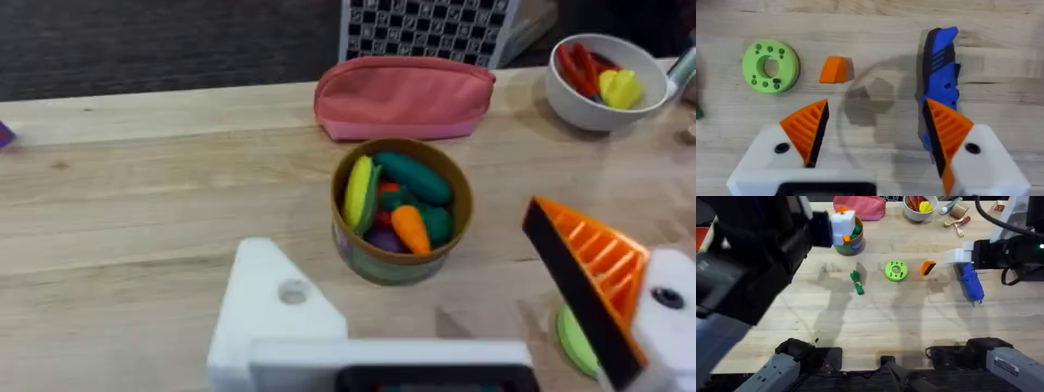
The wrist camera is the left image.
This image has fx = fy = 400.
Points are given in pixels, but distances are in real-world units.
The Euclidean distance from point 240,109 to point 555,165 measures 46.3 cm.
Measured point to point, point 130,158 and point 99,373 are 28.3 cm apart.
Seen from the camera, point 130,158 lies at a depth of 54.2 cm.
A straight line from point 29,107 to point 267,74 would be 156.1 cm long.
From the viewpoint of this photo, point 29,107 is 59.3 cm away.
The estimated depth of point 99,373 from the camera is 37.9 cm.
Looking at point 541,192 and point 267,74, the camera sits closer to point 541,192.
